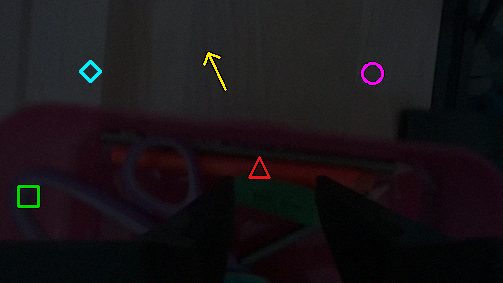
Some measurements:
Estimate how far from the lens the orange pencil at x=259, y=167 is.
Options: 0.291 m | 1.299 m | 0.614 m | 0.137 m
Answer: 0.137 m
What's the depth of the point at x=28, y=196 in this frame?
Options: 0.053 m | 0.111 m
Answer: 0.111 m
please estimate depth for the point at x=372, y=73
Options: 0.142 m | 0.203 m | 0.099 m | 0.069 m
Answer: 0.142 m
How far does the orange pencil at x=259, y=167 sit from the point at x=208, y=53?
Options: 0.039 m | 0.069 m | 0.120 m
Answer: 0.069 m
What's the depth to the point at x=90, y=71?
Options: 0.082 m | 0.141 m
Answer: 0.141 m
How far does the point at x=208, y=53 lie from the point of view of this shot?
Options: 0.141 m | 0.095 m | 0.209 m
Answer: 0.141 m
